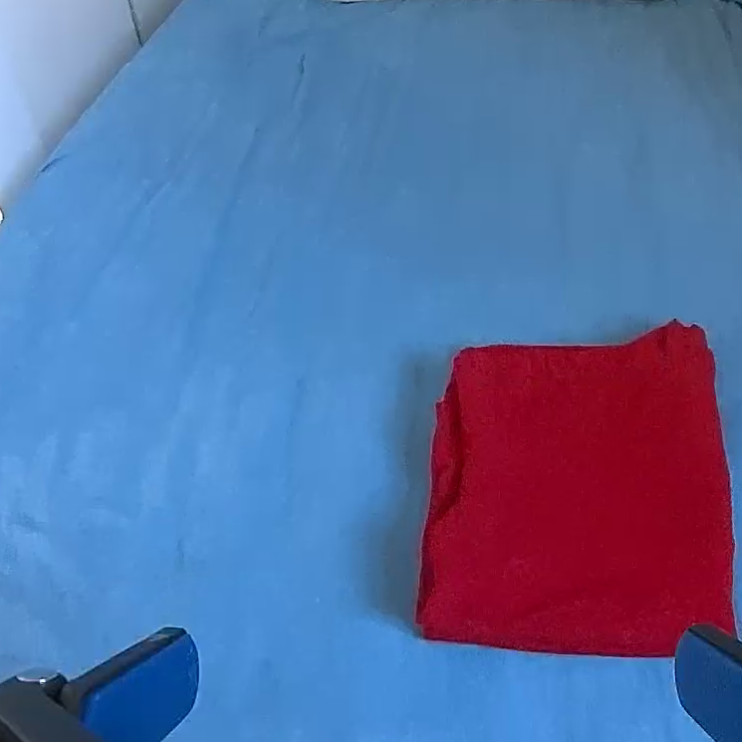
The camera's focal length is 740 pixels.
The real width of the red garment at 581,499 is roughly 9.4 in.
From the viewpoint of this photo, the blue bedspread at 171,400 is 24.7 in away.
Measured point to point, the blue bedspread at 171,400 and the red garment at 581,499 are 14.3 in apart.
